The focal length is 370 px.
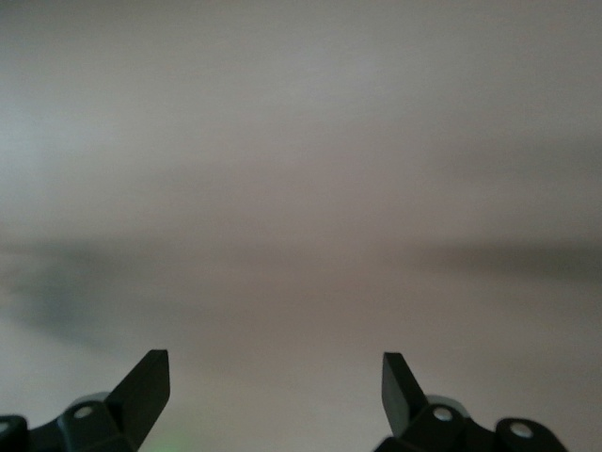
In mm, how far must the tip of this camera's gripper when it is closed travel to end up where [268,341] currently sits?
347

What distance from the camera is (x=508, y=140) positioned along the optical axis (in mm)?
314

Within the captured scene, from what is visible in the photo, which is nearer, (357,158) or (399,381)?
(399,381)

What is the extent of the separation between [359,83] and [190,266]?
33.0cm

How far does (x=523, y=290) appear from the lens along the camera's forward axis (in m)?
0.345

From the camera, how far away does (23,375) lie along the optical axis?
834 millimetres

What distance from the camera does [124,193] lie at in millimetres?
523

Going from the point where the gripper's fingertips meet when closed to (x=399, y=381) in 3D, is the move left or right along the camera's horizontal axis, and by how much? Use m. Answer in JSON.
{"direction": "right", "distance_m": 0.043}

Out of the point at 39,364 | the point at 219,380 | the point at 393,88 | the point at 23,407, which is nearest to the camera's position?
the point at 393,88

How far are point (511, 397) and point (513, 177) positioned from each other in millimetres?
235

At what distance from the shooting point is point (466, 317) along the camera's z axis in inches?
14.81

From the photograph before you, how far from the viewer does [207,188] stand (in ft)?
1.509

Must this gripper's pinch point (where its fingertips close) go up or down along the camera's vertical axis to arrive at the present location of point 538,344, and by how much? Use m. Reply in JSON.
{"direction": "down", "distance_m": 0.055}

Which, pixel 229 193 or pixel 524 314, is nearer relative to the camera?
pixel 524 314

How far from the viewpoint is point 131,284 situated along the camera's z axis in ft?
1.895

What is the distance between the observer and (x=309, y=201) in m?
0.409

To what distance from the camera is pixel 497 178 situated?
326 millimetres

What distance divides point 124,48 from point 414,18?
1.143 feet

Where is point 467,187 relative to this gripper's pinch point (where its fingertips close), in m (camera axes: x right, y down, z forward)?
(0.164, -0.097, 0.175)

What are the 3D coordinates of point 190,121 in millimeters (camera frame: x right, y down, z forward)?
(-137, -129, 441)

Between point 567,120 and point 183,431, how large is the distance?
2.332 ft

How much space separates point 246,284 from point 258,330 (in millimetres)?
67

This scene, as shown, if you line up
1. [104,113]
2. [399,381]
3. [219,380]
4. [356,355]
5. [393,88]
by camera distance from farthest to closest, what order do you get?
[219,380]
[104,113]
[356,355]
[393,88]
[399,381]

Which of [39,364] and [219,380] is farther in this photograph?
[39,364]

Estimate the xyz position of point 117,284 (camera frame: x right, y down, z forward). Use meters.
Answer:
(-0.305, 0.094, 0.592)

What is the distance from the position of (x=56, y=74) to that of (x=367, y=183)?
0.466 m

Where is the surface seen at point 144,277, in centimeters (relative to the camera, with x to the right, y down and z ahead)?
(-24.5, 7.7, 55.9)
